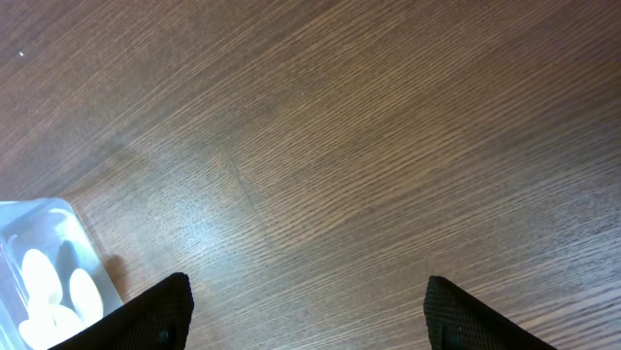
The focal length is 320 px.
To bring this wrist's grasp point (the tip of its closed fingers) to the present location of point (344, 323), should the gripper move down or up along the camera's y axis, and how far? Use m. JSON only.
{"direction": "down", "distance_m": 0.082}

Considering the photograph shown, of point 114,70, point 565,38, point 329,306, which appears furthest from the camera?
point 114,70

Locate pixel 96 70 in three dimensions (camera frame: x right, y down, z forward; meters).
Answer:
(-0.187, -0.091, 0.276)

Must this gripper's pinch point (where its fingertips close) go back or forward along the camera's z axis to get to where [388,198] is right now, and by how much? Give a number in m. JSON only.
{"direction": "forward", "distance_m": 0.134}

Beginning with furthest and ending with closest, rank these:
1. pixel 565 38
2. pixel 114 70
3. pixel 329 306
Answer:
1. pixel 114 70
2. pixel 329 306
3. pixel 565 38

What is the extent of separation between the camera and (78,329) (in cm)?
28.6

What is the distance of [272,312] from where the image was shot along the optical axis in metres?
0.259

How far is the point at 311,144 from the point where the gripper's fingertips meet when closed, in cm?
15.4

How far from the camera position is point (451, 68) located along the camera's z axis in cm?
21.2

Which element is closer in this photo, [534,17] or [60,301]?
[534,17]

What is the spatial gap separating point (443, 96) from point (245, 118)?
0.479 ft

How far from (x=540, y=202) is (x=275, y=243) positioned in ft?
0.623

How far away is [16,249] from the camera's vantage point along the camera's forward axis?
30.9 cm

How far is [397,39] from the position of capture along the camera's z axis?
0.714ft

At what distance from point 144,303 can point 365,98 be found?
0.193 m

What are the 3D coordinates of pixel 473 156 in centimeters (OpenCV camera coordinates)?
(11.3, -1.2, 21.3)

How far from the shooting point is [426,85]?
0.216 metres

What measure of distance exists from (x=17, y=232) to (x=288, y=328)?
0.922 feet

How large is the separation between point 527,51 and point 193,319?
0.328 meters

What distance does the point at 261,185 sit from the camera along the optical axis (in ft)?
0.822

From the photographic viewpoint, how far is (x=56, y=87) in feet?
0.944

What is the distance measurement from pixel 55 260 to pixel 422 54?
365mm

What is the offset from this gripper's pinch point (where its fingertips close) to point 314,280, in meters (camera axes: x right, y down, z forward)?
(0.006, 0.049, 0.153)

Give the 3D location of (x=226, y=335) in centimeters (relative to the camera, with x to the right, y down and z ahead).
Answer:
(-7.0, 14.0, 27.1)

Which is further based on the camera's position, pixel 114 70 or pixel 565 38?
pixel 114 70

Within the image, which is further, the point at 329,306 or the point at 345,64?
the point at 329,306

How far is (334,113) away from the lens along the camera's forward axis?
0.762 feet
